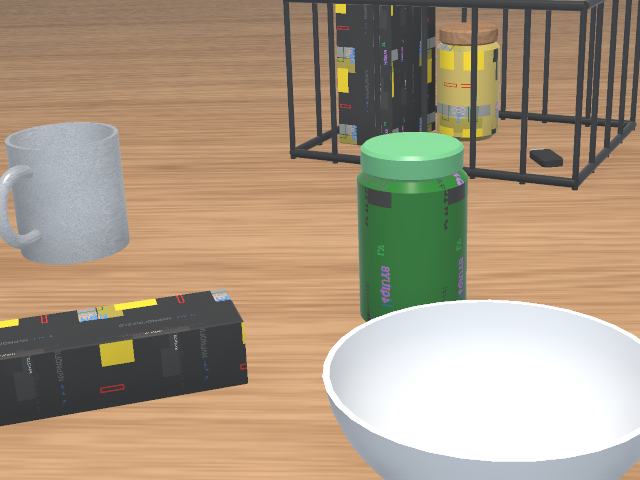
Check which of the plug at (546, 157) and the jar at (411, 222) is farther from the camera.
The plug.

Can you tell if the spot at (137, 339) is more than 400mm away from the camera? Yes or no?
Yes.

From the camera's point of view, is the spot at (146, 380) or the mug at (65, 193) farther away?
The mug at (65, 193).

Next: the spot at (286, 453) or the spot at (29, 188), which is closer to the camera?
The spot at (286, 453).

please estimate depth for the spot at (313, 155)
981mm.

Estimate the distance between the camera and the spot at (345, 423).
427mm.

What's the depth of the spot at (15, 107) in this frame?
1264mm.

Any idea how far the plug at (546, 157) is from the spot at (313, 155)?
218mm.

